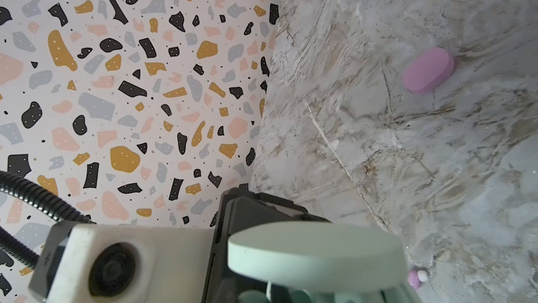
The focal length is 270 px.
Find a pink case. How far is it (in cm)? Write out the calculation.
Position in the image: (431, 67)
Edges: (417, 57), (439, 85)
Size in the image = √((439 − 417)² + (85 − 57)²) = 36 px
Physical size ≈ 4.5 cm
Depth = focal length × physical size / size in the image = 270 × 4.5 / 36 = 33.8 cm
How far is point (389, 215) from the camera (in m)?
0.380
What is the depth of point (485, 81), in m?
0.314
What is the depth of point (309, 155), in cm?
53.4
